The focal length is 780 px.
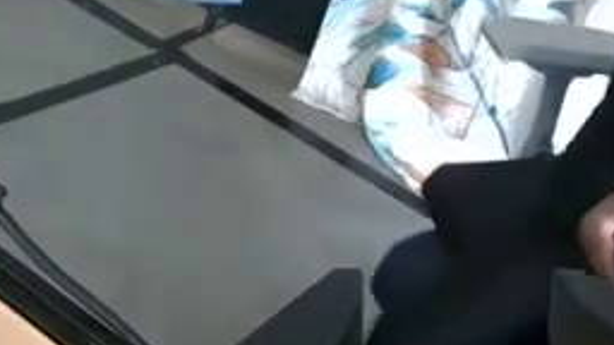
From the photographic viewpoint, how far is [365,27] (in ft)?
7.500

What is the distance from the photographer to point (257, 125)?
2128 mm

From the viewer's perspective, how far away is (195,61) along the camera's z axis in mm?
2314

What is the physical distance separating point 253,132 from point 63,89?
1.555 ft

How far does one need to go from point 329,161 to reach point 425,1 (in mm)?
531

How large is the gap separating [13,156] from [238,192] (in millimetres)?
488

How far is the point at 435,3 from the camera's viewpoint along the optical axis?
214.0cm

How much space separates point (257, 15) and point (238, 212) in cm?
104.6

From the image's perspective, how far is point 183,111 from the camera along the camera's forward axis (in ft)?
6.813

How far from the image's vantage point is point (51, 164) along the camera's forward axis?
5.762 ft

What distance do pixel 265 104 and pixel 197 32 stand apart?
1.327 feet

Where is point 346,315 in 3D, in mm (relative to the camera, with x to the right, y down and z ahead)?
(5, 16, 89)

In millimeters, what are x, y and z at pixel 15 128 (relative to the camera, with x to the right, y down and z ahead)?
(-645, -99, 1826)

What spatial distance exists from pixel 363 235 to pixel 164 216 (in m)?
0.466

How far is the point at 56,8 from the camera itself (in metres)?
2.306

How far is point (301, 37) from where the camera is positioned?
8.410ft

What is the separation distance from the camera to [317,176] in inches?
79.17

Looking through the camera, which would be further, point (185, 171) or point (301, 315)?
point (185, 171)

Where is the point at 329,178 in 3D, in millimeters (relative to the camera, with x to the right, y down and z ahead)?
(64, 15, 2020)
